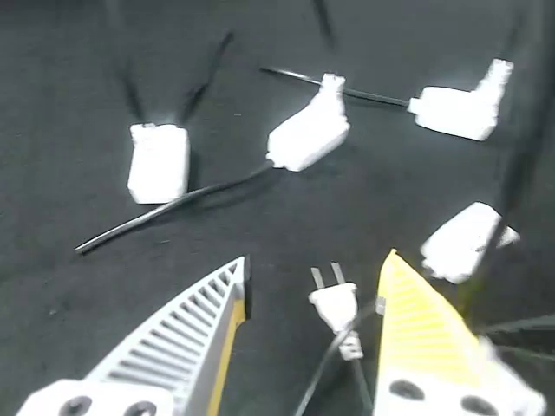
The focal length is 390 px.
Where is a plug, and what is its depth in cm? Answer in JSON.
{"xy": [313, 132], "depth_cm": 27.0}
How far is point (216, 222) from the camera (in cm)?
25.0
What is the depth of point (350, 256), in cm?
24.5
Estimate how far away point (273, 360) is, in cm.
21.0
